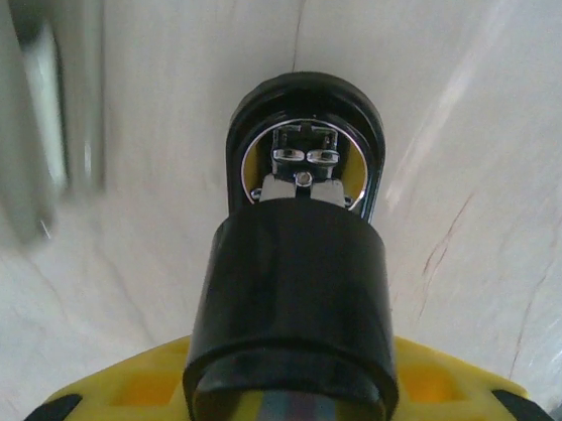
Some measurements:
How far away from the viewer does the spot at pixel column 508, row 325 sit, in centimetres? 14.9
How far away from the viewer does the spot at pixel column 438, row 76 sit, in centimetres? 9.9
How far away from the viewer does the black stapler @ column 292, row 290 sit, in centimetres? 5.2
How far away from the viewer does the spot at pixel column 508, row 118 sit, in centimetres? 10.4
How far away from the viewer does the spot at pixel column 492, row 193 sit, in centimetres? 11.7
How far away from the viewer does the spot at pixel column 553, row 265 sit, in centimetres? 13.2
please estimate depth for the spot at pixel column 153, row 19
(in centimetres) 9.4
